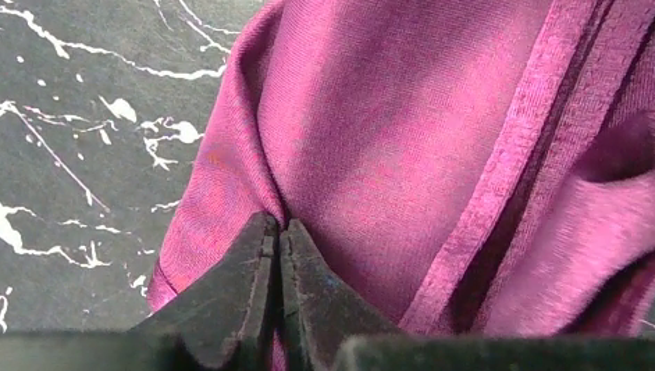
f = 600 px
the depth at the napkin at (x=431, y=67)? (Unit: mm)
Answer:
132 millimetres.
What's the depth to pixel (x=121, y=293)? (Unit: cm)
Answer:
19.1 centimetres.
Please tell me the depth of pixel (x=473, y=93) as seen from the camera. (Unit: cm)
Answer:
13.2 centimetres.
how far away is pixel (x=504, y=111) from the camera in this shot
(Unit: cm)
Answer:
13.1 centimetres.
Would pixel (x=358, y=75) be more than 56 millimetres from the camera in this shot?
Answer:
Yes.
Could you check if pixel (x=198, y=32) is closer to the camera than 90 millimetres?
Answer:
No.
